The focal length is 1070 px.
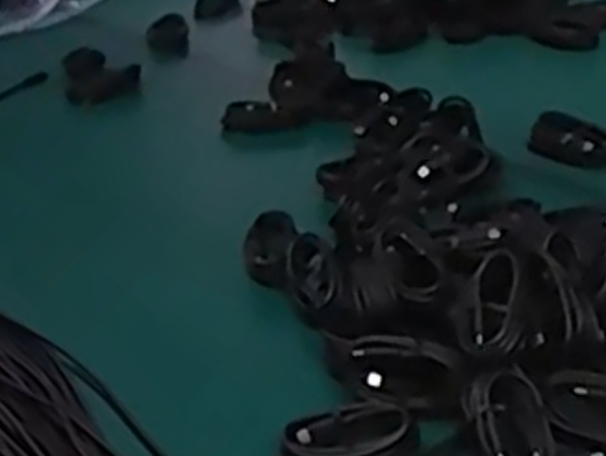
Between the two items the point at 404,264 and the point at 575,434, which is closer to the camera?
the point at 575,434

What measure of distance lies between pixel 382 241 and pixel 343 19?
0.481 meters

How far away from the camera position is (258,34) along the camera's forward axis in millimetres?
1123

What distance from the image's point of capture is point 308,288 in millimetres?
705

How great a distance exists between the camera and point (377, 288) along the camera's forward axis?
0.630m

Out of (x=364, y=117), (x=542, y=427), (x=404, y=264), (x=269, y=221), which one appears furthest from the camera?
(x=364, y=117)

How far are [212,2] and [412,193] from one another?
52.2cm

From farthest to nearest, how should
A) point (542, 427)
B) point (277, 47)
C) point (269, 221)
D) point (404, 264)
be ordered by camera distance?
1. point (277, 47)
2. point (269, 221)
3. point (404, 264)
4. point (542, 427)

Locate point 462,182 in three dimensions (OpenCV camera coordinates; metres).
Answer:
(0.120, -0.034, 0.823)

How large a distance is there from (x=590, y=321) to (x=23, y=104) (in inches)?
24.12

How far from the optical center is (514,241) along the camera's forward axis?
2.217ft

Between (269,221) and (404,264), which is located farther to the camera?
(269,221)

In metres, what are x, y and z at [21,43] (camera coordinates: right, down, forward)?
(-0.298, -0.196, 1.114)

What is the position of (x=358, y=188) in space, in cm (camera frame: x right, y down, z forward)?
(4.0, -2.9, 77.1)

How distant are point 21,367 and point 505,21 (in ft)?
2.087

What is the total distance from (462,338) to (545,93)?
425 millimetres

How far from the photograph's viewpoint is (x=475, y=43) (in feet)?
3.542

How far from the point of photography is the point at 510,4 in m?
1.094

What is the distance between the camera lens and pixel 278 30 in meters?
1.121

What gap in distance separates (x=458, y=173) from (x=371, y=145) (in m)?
0.092

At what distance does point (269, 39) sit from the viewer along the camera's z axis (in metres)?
1.106

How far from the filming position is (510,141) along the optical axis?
899mm

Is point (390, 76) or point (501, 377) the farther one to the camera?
point (390, 76)
